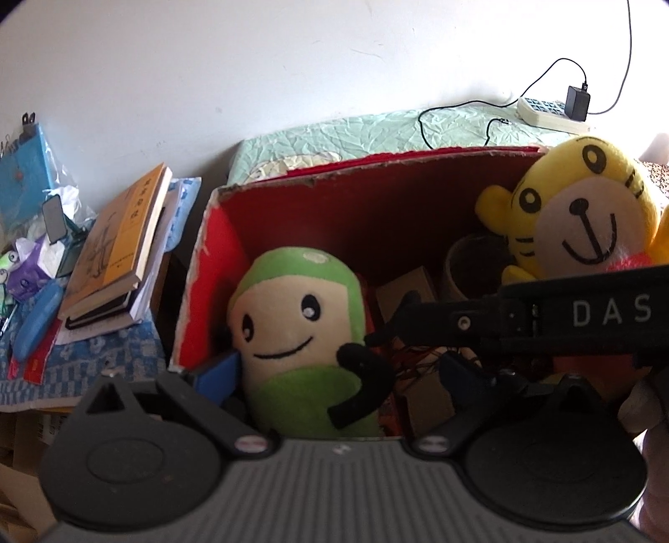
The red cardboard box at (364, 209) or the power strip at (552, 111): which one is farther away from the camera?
That's the power strip.

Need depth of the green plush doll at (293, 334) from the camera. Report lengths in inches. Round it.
Estimated at 5 inches.

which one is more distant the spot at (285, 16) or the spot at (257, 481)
The spot at (285, 16) is further.

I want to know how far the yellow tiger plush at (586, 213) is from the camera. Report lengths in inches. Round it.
Its depth is about 5 inches.

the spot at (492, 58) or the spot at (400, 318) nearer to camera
The spot at (400, 318) is nearer the lens.

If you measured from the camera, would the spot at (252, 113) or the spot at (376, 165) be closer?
Pretty sure it's the spot at (376, 165).

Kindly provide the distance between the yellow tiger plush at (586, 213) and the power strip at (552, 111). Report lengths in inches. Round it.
Straight line: 20 inches.

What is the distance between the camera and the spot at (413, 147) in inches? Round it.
It's 17 inches away.

